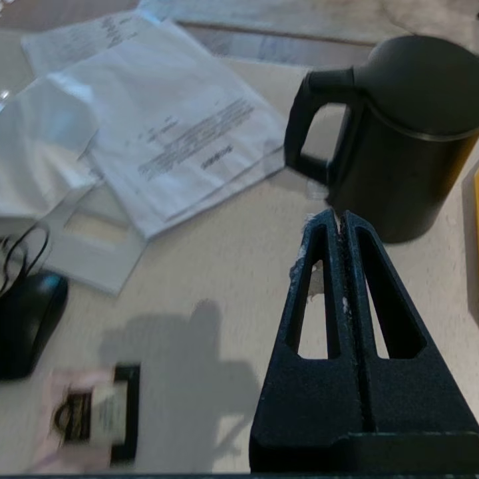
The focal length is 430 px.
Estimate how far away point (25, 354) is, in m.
0.42
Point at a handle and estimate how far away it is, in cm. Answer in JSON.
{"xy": [328, 87], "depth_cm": 37.1}
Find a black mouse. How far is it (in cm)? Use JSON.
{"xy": [23, 315], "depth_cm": 43.0}
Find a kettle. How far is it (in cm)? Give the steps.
Position in the image: (422, 95)
Opposite edges: (308, 73), (461, 168)
Span in pixels = sqrt((461 - 308)**2 + (168 - 73)**2) = 180 px
Actual span ~ 16.5 cm
Distance from the camera = focal length * actual span / span in pixels = 430 * 16.5 / 180 = 39.4 cm
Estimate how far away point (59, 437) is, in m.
0.40
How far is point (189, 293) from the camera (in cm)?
47.6
